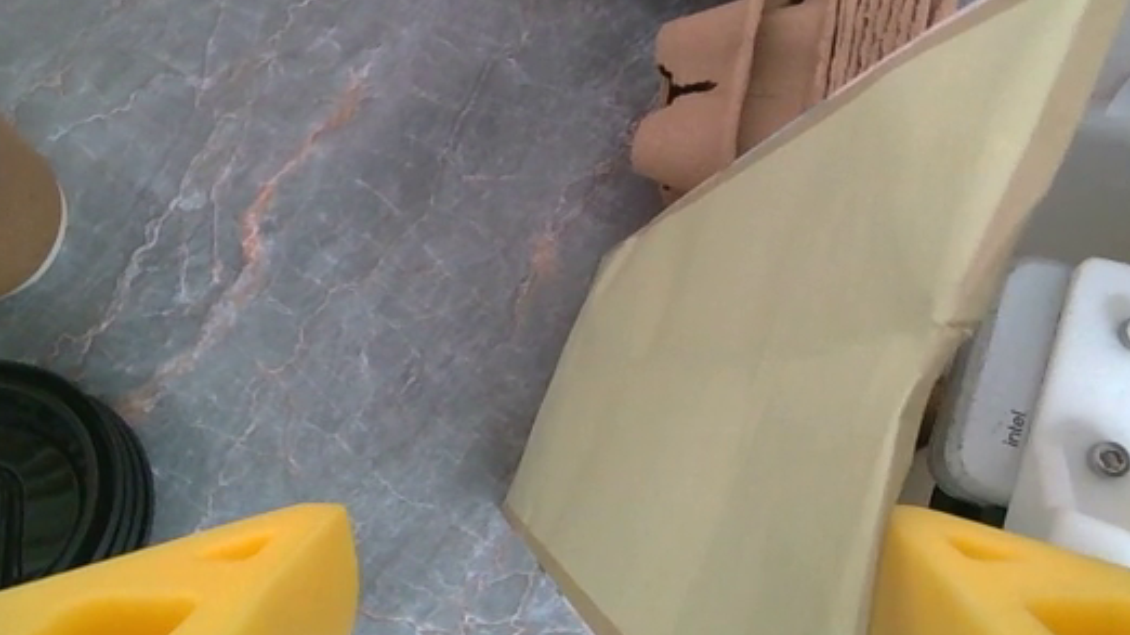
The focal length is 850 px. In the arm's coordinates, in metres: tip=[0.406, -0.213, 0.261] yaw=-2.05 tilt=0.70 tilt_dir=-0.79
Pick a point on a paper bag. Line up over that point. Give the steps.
Paper bag: at (715, 464)
Spot straight below the gripper: (460, 450)
Offset right in the image ~ 0.027 m
Offset up in the image ~ 0.005 m
Image right, in the arm's axes = (cos(yaw), sin(yaw)) = (cos(-2.05), sin(-2.05)) = (-0.461, -0.887)
Image up, in the arm's axes = (-sin(yaw), cos(yaw)) = (0.887, -0.461)
Move = offset right * image right + offset up * image up = 0.027 * (-0.461, -0.887) + 0.005 * (0.887, -0.461) = (-0.008, -0.026) m
Target = tip + move = (0.406, -0.213) + (-0.008, -0.026) = (0.398, -0.239) m
Length of the move = sqrt((-0.008)**2 + (-0.026)**2) = 0.027 m
Lined up before moving (within 0.02 m)? 0.027 >= 0.02, so no
